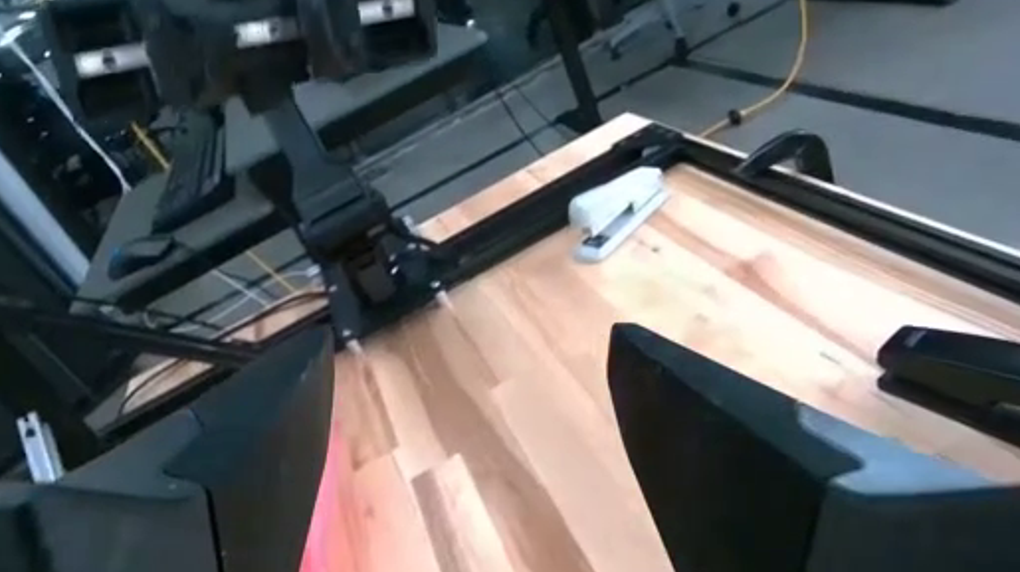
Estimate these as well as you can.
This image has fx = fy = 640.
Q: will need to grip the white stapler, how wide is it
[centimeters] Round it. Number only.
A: 6
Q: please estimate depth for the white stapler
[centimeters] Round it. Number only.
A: 66
